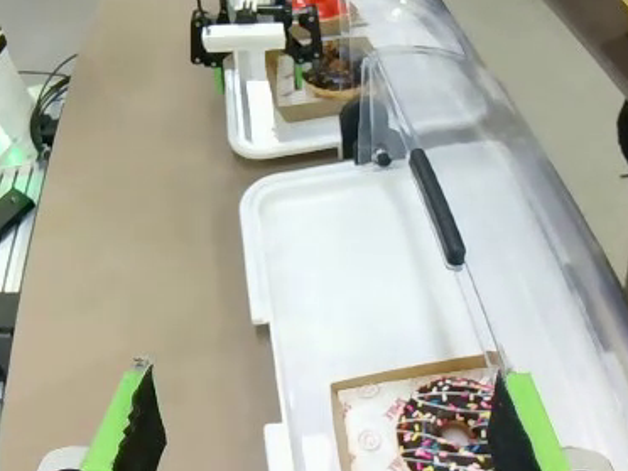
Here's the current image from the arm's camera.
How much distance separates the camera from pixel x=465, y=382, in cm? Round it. 46
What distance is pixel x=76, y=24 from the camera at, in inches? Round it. 108
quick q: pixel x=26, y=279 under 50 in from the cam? yep
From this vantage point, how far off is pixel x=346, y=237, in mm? 612
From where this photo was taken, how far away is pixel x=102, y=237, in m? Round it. 0.65
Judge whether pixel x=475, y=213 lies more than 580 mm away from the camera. nope
